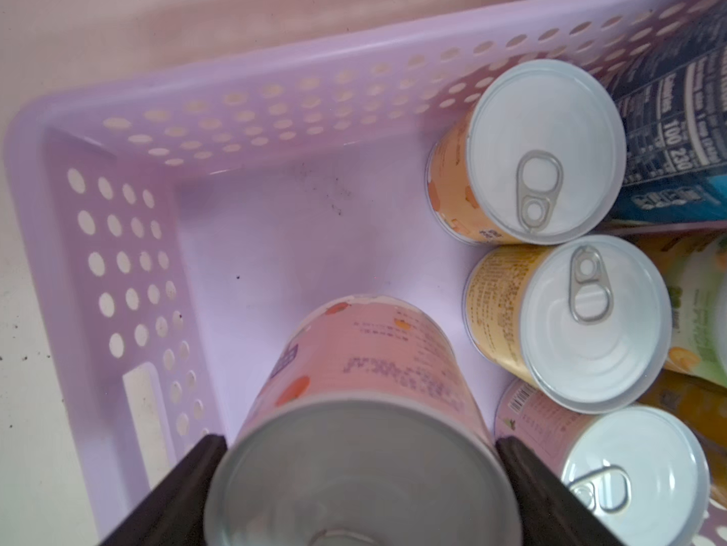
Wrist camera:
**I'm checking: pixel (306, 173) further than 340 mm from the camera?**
nope

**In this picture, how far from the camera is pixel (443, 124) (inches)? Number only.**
8.0

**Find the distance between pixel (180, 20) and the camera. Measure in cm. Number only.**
19.0

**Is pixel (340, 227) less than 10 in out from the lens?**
yep

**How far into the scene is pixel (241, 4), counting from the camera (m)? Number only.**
0.193

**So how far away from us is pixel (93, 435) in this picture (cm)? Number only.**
11.7

